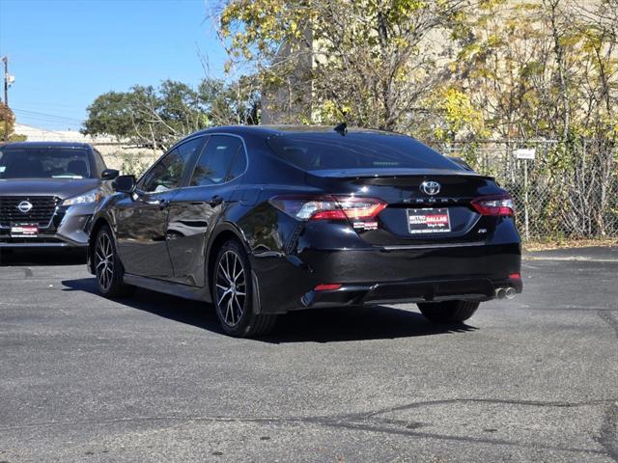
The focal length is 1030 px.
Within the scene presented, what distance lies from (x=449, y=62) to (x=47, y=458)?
2029cm

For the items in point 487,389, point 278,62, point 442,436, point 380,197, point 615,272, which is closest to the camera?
point 442,436

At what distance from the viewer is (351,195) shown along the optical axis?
22.5ft

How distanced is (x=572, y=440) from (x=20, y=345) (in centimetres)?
412

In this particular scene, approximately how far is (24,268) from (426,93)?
731 centimetres

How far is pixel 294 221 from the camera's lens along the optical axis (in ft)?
22.7

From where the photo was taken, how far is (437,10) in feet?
58.6

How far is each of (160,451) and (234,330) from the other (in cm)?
305

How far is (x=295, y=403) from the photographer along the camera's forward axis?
5.39 metres

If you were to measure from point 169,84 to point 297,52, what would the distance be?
37.4 metres

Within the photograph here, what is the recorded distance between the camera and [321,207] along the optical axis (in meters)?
6.85

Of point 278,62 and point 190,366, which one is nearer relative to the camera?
point 190,366

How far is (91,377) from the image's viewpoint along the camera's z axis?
240 inches

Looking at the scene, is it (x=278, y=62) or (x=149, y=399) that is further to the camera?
(x=278, y=62)

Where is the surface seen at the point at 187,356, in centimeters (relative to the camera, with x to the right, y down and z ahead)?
(-80, 82, 678)

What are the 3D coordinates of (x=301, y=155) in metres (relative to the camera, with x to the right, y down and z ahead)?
(-0.05, -0.56, 7.54)

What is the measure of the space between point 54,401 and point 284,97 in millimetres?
13518

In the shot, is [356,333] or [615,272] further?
[615,272]

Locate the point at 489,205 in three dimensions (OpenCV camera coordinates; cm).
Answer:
(128, -18, 734)

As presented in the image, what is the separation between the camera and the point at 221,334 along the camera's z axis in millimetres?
7746

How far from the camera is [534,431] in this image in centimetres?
480

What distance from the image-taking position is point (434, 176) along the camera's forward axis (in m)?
7.11

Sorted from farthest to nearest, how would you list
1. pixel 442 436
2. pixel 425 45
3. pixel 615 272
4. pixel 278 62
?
pixel 425 45
pixel 278 62
pixel 615 272
pixel 442 436
